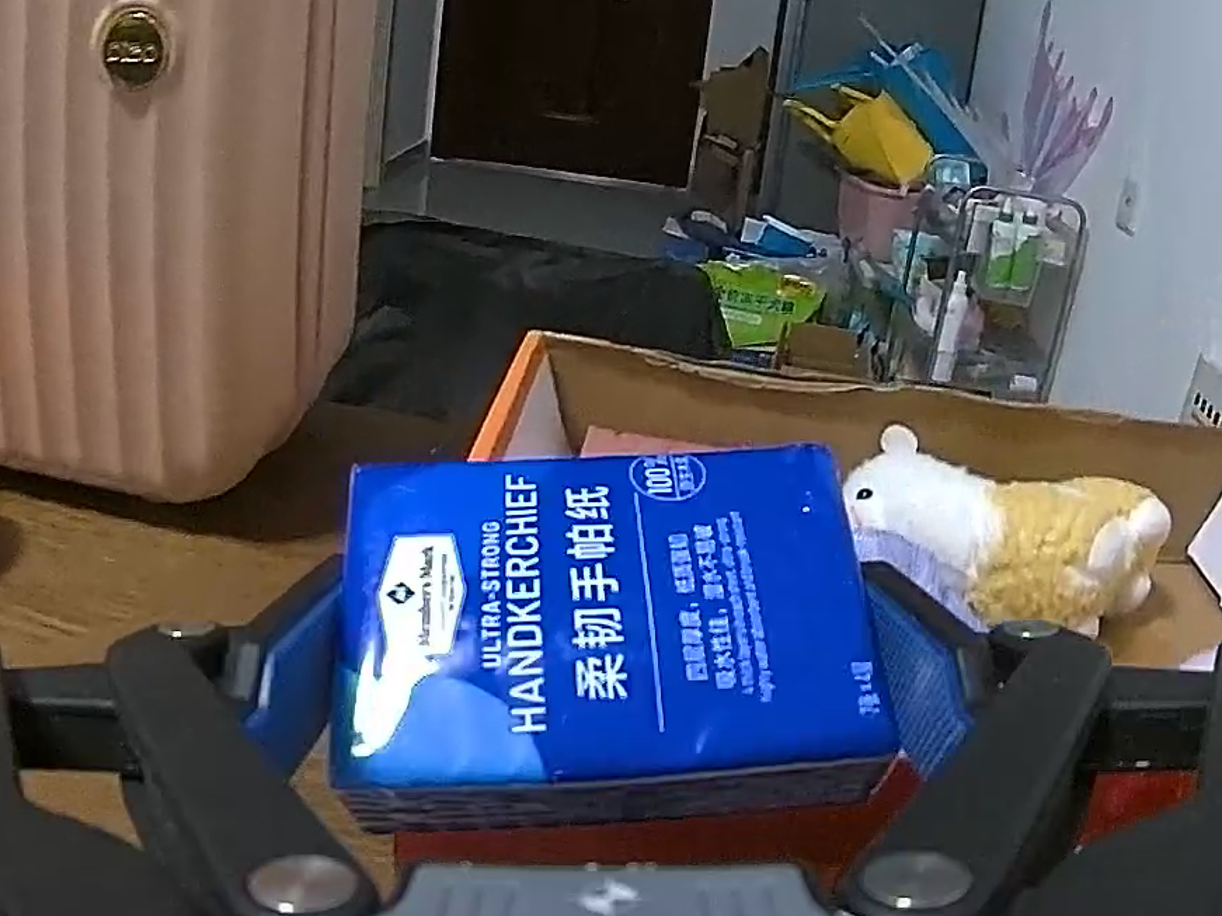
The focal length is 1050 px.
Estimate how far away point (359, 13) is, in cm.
40.2
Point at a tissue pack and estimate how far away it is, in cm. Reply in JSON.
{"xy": [606, 620], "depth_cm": 13.0}
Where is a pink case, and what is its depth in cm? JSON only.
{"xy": [31, 171], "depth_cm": 32.1}
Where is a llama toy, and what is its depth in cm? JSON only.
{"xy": [1020, 529], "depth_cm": 34.3}
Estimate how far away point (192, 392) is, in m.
0.344
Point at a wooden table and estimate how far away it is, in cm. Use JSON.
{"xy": [87, 578], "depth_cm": 32.8}
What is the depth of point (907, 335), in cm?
211.1
